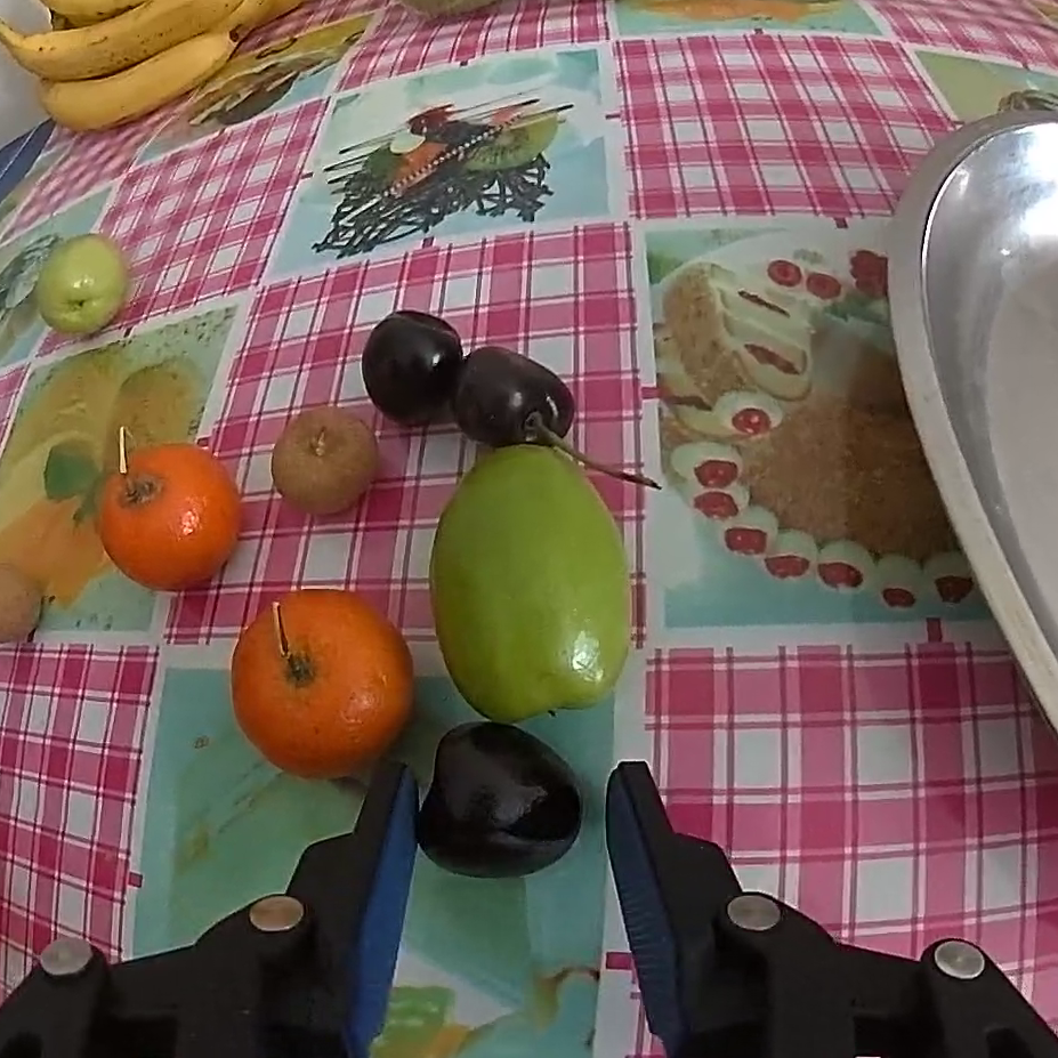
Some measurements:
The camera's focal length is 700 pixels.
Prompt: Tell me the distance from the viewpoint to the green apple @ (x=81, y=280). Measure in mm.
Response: 204 mm

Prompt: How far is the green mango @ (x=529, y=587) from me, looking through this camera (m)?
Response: 0.118 m

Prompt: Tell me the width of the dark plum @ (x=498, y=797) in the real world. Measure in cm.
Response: 2.8 cm

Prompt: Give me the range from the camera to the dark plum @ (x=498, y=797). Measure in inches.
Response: 4.6 in

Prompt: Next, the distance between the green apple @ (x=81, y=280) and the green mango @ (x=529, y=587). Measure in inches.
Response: 8.5 in

